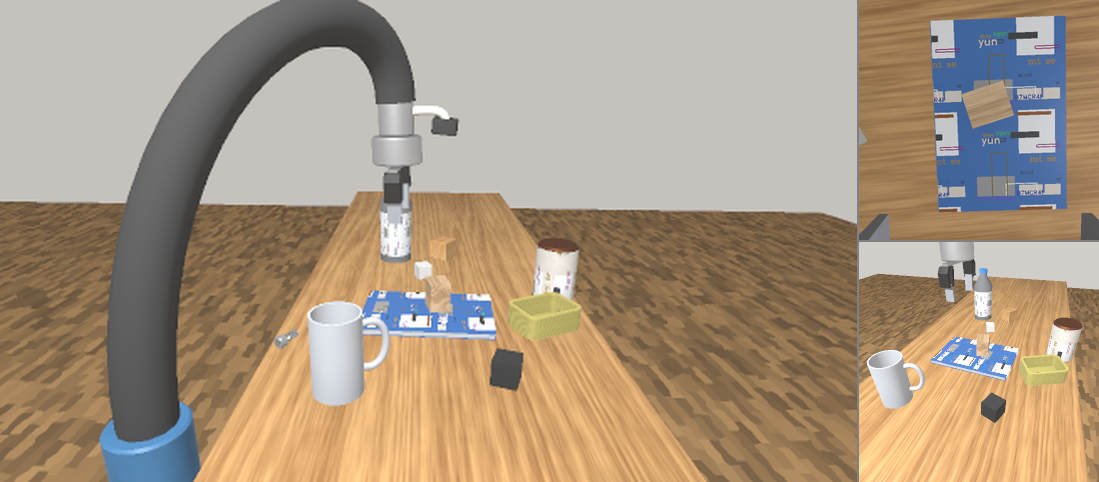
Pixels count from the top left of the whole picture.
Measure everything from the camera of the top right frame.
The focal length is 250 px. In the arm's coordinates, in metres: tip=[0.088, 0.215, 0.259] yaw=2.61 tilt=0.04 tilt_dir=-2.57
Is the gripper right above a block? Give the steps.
Block: at (987, 104)
Going straight down, the gripper lands at: (980, 161)
Error right in the image: about 0.007 m
Error up in the image: about 0.068 m
Image right, in the arm's axes = (cos(yaw), sin(yaw)) = (cos(2.61), sin(2.61)) = (-0.862, 0.507)
Image up, in the arm's axes = (-sin(yaw), cos(yaw)) = (-0.507, -0.862)
Move = error right * image right + error up * image up = 0.007 * (-0.862, 0.507) + 0.068 * (-0.507, -0.862) = (-0.041, -0.055) m
Goal = tip + move = (0.088, 0.215) + (-0.041, -0.055) = (0.047, 0.160) m
Distance to move = sqrt((-0.041)^2 + (-0.055)^2) = 0.069 m
Lined up (within 0.02 m)? 0.069 >= 0.02, so no
